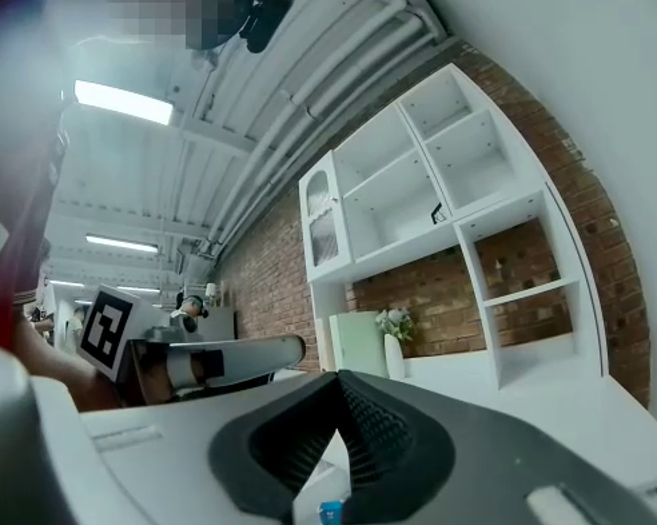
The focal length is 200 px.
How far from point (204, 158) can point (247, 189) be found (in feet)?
2.04

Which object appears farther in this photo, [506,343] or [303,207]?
[303,207]

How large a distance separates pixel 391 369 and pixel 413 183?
32.92 inches

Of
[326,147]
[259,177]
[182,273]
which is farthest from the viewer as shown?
[182,273]

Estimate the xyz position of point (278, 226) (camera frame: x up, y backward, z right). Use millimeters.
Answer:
(375, -2064, -518)

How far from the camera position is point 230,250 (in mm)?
3364

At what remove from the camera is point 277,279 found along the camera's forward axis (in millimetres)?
1934

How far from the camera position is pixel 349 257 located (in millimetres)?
820

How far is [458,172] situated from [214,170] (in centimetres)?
251.0

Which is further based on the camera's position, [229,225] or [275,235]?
[229,225]

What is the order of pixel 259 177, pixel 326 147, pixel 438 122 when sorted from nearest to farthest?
pixel 438 122 < pixel 326 147 < pixel 259 177

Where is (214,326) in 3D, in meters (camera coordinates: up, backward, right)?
(-0.833, -2.437, -1.534)

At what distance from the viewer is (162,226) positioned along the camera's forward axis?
108.56 inches

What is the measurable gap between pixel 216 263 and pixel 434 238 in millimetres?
4353

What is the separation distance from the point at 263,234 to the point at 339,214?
165.5 cm

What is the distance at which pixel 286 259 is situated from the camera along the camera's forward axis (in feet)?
6.04

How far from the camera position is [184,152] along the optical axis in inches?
72.48

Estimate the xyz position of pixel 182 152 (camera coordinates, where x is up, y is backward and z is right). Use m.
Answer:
(1.213, -1.832, -1.602)

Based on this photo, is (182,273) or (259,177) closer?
(259,177)

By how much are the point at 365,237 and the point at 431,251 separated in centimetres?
31.1

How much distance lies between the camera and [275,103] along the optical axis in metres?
1.58

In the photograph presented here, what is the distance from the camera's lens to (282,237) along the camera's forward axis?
1.97m

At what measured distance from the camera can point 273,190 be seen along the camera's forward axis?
2240 mm
